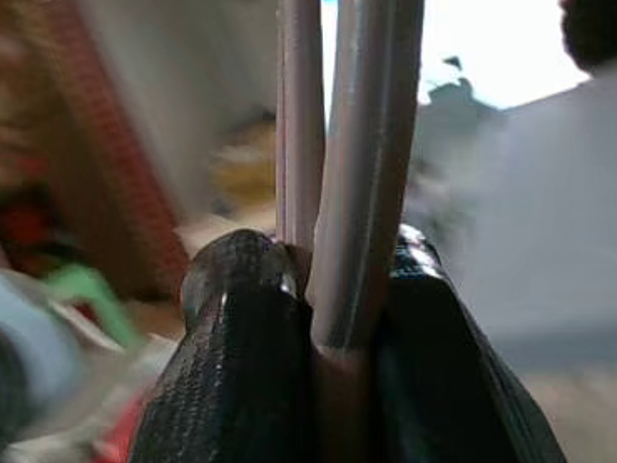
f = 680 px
In terms of distance from the camera, does pixel <291, 49> exceed pixel <351, 458>? (Y/N)
Answer:
Y
Distance of pixel <306, 126> from the lens?
Answer:
~0.094 meters
Which one is closer to the lens, pixel <373, 116> or pixel <480, 179>, in this image?
Answer:
Pixel <373, 116>
Which is nearer to us in this shot, pixel <377, 71> or pixel <602, 112>?
Answer:
Pixel <377, 71>
Can you estimate how far pixel <306, 126> is from pixel <480, 179>?
Answer:
~0.785 meters
